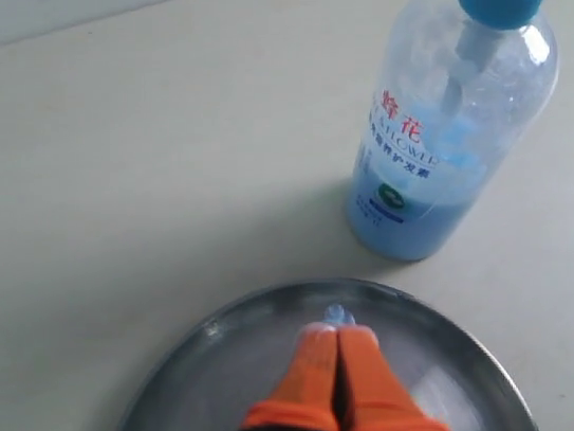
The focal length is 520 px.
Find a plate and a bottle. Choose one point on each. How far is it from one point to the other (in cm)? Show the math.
Plate: pixel (226, 365), depth ≈ 33.5 cm
Bottle: pixel (470, 68), depth ≈ 22.3 cm
Offset in the image plane ≈ 20.1 cm
Depth offset = 33.5 - 22.3 = 11.2 cm
Total distance = sqrt(offset in the image plane^2 + depth offset^2) = sqrt(20.1^2 + 11.2^2) = 23.0 cm
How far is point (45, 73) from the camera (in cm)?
43.2
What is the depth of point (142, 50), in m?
0.46
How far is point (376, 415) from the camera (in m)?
0.08
